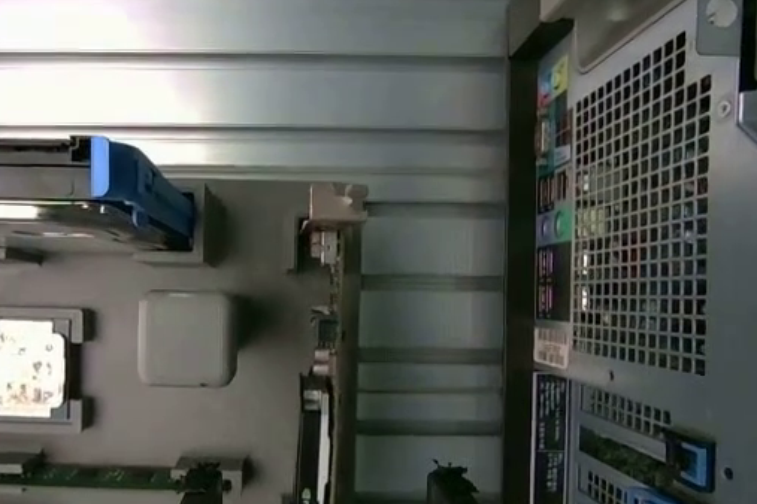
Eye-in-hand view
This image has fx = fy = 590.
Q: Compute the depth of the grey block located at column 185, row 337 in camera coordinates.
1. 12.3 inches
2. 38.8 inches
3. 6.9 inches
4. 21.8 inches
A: 3.
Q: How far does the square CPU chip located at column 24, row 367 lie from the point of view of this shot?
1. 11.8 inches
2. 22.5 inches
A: 1.
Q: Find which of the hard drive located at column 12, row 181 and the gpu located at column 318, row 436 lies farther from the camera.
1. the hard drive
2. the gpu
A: 2.
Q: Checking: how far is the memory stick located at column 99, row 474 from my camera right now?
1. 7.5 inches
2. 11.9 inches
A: 2.
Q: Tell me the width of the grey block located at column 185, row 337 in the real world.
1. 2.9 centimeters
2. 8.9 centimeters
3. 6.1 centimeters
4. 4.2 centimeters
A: 1.
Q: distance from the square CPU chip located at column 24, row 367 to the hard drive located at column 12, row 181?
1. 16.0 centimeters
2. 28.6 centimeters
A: 1.
